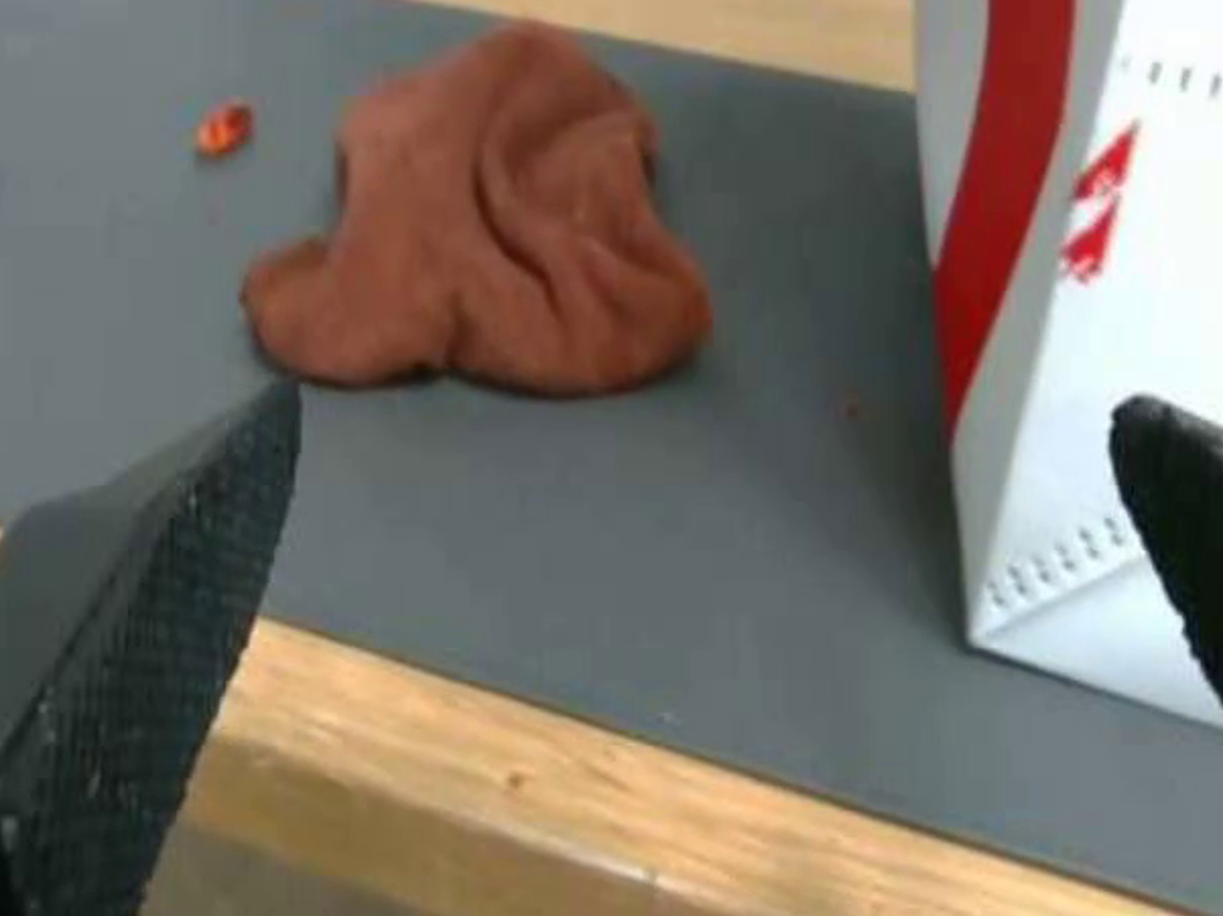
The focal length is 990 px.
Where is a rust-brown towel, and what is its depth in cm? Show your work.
Location: (504, 252)
Edges: (244, 307), (649, 181)
Apparent span = sqrt((649 - 244)^2 + (307 - 181)^2) = 424 px
Physical span ≈ 11.8 cm
Depth = focal length * physical span / apparent span = 990 * 11.8 / 424 = 27.6 cm
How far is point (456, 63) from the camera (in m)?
0.353
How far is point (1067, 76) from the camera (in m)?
0.186
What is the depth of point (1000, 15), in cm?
22.4
